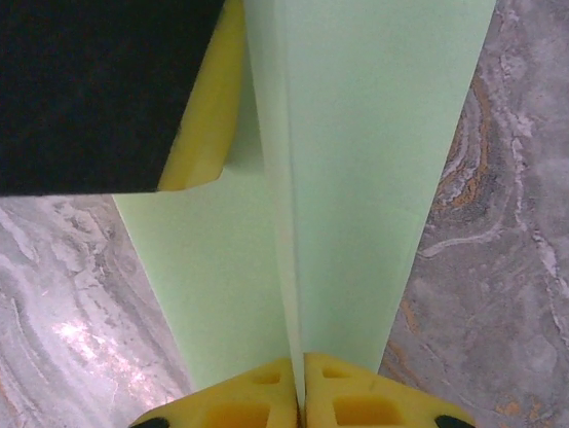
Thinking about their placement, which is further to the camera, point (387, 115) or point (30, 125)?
point (387, 115)

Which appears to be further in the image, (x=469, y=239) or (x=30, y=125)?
(x=469, y=239)

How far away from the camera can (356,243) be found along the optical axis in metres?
0.099

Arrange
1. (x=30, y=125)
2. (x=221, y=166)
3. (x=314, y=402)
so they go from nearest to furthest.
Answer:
(x=30, y=125), (x=314, y=402), (x=221, y=166)

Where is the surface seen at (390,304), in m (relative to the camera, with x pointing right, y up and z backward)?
(0.026, -0.022, -0.097)

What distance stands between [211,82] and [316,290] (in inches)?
2.18

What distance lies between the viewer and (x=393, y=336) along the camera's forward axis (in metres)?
0.097

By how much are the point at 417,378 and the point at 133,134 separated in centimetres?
8.3

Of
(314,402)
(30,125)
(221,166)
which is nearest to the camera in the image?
(30,125)

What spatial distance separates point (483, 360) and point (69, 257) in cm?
10.9

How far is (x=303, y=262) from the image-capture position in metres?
0.099

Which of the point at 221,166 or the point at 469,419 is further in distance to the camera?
the point at 221,166

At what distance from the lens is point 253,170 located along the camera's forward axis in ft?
0.344

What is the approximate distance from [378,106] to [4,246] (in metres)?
0.106

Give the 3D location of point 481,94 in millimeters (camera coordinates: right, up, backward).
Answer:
(50, 31, -101)

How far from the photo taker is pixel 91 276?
0.107m

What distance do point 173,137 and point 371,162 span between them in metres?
0.055

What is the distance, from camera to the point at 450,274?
97 millimetres

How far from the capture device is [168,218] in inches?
4.15

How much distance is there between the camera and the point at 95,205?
0.109m

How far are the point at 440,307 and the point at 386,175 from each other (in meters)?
0.035

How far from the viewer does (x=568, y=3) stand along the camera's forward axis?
10.1cm

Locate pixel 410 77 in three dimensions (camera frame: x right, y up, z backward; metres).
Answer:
(0.032, 0.034, -0.101)
